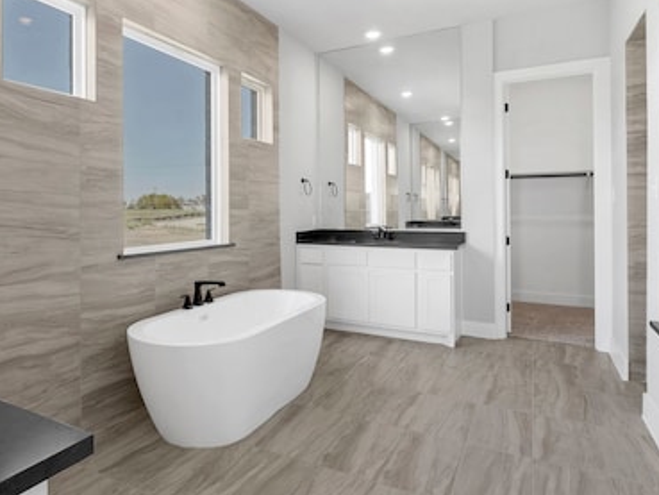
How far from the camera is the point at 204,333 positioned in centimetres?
306

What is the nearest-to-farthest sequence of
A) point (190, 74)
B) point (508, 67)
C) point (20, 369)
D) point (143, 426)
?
point (20, 369) → point (143, 426) → point (190, 74) → point (508, 67)

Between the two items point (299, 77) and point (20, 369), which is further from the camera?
point (299, 77)

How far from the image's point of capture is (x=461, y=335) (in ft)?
15.9

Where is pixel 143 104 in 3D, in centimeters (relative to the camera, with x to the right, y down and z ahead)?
(-114, -88, 295)

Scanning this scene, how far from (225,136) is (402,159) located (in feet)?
6.88

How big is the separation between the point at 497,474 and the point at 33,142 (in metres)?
2.49

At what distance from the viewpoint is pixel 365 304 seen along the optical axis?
4.68 metres

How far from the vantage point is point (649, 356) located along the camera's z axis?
10.2 ft

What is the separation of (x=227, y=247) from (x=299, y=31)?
2143 mm

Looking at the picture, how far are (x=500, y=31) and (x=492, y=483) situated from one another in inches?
143

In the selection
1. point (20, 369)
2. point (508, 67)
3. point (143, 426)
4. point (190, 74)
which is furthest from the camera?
point (508, 67)

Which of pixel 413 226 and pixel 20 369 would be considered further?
pixel 413 226

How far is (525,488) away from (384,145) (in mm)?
3513

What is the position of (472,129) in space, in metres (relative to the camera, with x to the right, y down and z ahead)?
(1.18, -1.03, 4.63)

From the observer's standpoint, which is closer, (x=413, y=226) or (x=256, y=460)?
(x=256, y=460)

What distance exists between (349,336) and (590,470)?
92.6 inches

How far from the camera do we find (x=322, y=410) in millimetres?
3015

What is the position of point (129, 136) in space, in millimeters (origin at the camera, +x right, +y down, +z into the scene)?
(-1176, -650, 2827)

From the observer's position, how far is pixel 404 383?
3549 millimetres

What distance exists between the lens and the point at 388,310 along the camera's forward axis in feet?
15.1

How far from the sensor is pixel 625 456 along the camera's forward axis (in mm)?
2694

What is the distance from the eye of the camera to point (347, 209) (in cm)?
525
